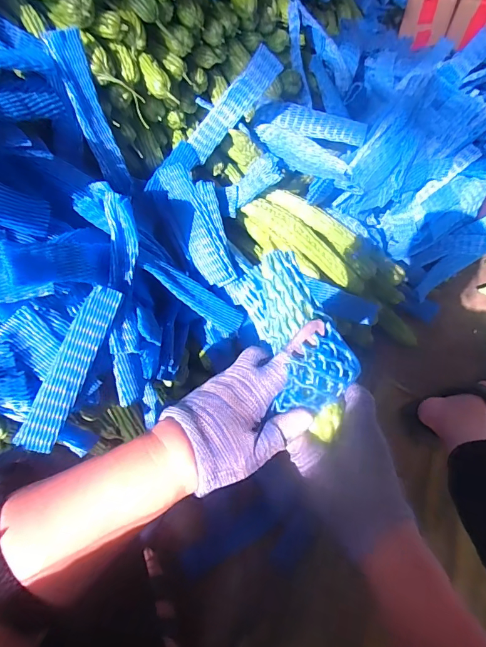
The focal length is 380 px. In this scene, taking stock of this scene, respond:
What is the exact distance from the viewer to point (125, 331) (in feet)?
1.935

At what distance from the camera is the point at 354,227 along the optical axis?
82.6cm

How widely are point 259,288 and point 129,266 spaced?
313 mm

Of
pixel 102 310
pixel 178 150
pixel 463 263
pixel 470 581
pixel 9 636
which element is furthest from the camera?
pixel 463 263

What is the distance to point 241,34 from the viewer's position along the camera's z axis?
31.97 inches

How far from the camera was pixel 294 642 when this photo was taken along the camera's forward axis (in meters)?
0.599

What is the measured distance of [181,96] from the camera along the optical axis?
794mm

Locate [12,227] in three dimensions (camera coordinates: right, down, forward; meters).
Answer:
(-0.321, -0.134, 0.534)

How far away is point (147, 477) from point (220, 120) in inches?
28.12

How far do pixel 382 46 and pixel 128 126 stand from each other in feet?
2.567

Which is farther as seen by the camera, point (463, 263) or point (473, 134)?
point (463, 263)

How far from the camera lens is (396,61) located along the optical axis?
1.032 metres

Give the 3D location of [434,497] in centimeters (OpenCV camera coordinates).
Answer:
(36.9, 33.5, 74.0)

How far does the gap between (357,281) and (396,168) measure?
239mm

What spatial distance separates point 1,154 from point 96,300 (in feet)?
0.746

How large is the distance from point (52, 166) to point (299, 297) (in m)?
0.488

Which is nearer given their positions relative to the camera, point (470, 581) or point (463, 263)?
point (470, 581)

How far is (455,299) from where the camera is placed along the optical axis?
39.98 inches

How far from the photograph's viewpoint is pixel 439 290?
1.038 m

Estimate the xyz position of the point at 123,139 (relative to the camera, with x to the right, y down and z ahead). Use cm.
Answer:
(-23.0, -35.5, 73.9)

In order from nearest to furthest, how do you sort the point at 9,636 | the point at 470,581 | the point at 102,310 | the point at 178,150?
the point at 9,636
the point at 102,310
the point at 470,581
the point at 178,150

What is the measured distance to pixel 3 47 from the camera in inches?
22.69
